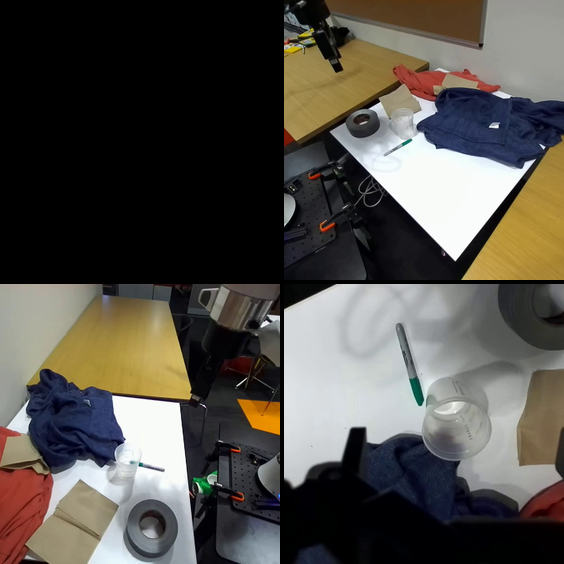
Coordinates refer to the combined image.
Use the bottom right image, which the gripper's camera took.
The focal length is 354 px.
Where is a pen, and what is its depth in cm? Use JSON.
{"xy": [408, 355], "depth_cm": 54.7}
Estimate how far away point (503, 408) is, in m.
0.591
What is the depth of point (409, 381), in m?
0.569
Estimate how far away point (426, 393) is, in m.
0.578
